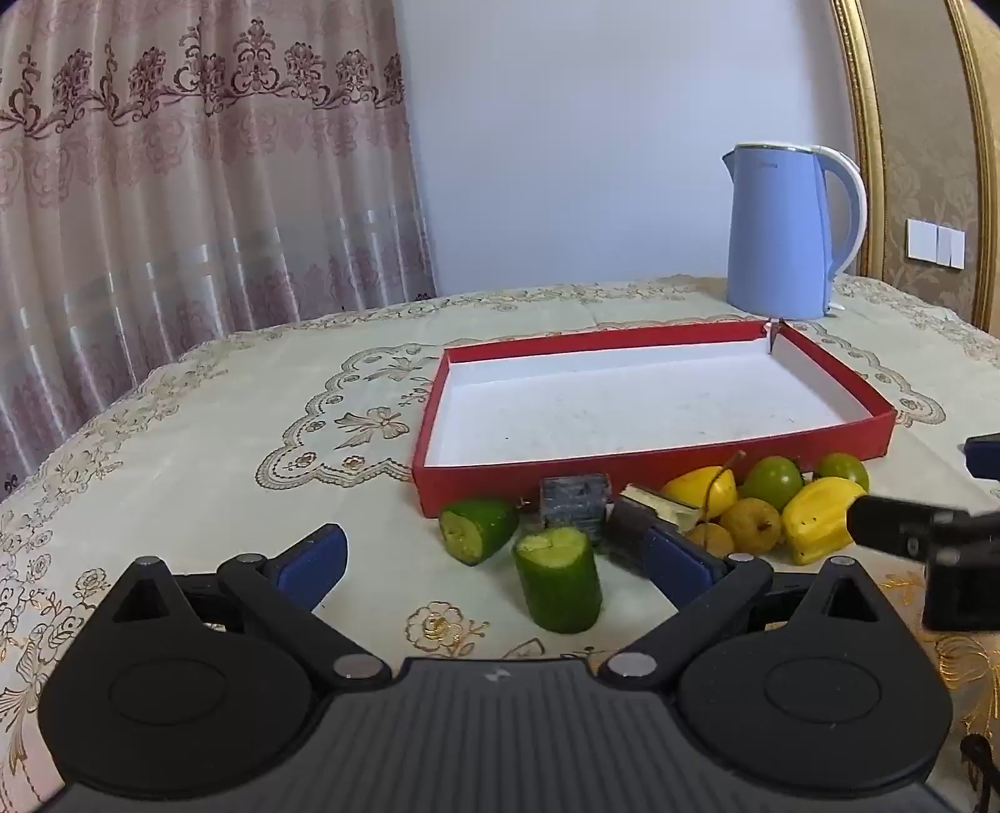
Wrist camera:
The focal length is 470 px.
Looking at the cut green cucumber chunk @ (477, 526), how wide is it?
~0.038 meters.
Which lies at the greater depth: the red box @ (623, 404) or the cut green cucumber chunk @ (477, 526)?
The red box.
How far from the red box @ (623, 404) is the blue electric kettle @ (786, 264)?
~0.358 meters.
